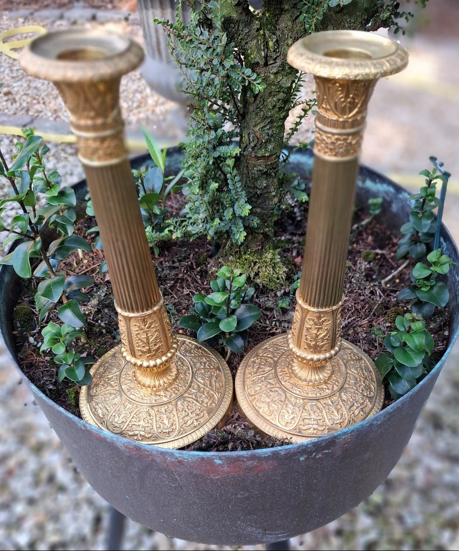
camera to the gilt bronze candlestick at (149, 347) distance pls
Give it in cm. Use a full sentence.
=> The camera sees the gilt bronze candlestick at (149, 347) at a depth of 58.6 cm.
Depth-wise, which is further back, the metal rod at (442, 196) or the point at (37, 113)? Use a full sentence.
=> Comparing how far the metal rod at (442, 196) and the point at (37, 113) are from the camera, the farther is the point at (37, 113).
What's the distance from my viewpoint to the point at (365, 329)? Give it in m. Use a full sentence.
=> In camera coordinates, the point at (365, 329) has a depth of 0.699 m.
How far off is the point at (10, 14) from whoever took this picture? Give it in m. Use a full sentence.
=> Along the camera's viewing axis, the point at (10, 14) is 0.771 m out.
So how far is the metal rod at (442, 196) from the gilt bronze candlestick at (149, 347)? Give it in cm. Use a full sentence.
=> A straight line from the metal rod at (442, 196) to the gilt bronze candlestick at (149, 347) would be 28.7 cm long.
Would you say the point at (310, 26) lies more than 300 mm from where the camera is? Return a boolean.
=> True
